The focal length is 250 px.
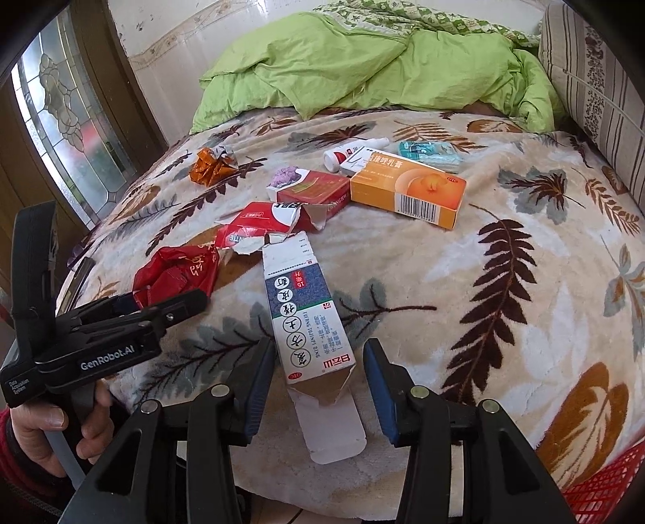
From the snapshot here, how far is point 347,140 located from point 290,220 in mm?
268

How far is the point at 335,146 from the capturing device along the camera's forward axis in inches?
13.78

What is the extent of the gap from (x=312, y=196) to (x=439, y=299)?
152 mm

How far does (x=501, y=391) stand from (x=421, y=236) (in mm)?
137

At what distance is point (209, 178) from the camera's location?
1.130 feet

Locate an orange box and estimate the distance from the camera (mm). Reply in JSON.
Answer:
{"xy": [407, 189], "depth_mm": 195}

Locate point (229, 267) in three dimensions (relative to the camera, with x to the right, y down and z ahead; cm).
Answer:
(-8.1, -0.9, 21.7)

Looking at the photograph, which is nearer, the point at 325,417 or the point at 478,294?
the point at 325,417

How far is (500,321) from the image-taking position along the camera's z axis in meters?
0.128

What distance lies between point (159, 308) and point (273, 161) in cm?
30.3

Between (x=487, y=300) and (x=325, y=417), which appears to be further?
(x=487, y=300)

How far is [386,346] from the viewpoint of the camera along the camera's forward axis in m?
0.143

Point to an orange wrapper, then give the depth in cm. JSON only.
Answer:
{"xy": [211, 165], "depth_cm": 33.0}

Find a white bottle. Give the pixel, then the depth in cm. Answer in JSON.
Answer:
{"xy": [348, 150], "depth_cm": 28.0}

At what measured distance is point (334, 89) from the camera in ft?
1.459

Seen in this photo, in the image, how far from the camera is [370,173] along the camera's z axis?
214mm

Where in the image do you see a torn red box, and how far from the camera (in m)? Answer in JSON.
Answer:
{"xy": [266, 225], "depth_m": 0.184}

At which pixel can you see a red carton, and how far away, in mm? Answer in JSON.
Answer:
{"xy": [314, 191], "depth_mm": 243}

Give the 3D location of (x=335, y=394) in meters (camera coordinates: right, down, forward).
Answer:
(0.009, 0.058, 0.113)

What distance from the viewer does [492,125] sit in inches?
13.33

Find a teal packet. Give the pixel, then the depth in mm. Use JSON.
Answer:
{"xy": [429, 151], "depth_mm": 255}

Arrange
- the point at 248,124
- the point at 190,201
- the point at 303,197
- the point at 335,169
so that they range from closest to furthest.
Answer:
the point at 303,197
the point at 335,169
the point at 190,201
the point at 248,124

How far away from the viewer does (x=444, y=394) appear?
116mm
